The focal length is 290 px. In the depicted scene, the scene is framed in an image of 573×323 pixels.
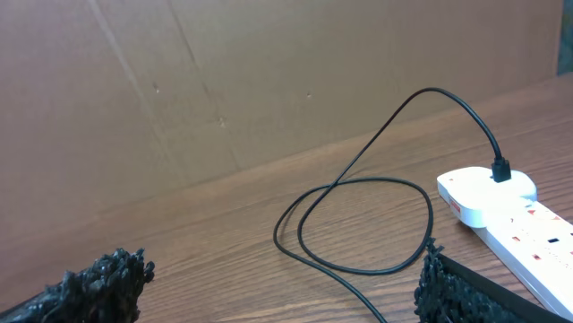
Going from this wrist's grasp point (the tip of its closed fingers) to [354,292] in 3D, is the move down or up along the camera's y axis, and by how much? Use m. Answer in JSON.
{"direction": "down", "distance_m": 0.090}

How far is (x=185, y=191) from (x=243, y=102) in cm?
24.8

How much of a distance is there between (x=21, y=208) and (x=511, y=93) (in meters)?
1.145

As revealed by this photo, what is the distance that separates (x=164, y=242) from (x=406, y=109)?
0.537m

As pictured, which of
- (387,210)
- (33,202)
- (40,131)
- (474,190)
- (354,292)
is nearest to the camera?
(354,292)

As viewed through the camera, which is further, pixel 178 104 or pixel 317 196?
pixel 178 104

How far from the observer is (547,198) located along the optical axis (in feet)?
1.046

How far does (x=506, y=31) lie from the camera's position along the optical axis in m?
0.539

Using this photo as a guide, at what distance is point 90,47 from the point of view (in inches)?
22.12

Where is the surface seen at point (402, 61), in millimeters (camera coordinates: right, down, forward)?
(232, -193, 565)

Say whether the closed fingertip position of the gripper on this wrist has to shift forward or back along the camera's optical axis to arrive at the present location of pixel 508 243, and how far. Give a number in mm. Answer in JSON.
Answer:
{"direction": "forward", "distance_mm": 165}

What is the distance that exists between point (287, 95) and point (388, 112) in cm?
21.3

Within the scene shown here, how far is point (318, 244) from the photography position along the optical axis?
0.377 m

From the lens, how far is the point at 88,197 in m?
0.711

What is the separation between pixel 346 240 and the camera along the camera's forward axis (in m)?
0.368

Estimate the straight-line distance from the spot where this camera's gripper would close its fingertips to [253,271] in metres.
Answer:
0.300

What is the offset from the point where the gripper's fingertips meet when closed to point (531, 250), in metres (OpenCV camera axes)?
(0.213, 0.043, 0.152)

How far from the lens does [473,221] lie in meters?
0.287

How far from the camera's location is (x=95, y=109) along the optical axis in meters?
0.615

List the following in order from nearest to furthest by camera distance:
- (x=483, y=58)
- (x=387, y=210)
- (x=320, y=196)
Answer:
1. (x=387, y=210)
2. (x=320, y=196)
3. (x=483, y=58)

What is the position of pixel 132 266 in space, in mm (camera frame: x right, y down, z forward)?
(-46, 32, 89)

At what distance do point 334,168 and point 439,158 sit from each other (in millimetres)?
173

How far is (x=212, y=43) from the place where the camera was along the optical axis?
557 mm

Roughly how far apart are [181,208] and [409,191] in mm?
437

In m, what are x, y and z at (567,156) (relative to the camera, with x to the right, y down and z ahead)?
(0.360, -0.005, 0.366)

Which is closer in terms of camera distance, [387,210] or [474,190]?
[474,190]

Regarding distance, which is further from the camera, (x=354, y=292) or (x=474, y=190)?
(x=474, y=190)
